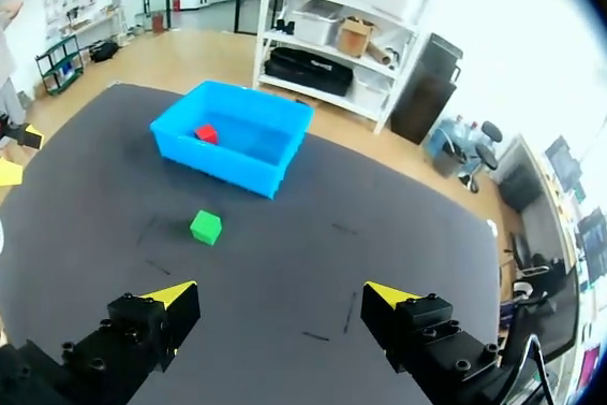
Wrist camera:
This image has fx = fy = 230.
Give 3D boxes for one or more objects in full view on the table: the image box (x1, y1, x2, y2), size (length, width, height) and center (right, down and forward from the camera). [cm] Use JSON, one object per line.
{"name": "green cube", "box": [190, 211, 222, 246], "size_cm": [3.6, 3.3, 2.8], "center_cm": [-12.4, 3.6, 27.5]}

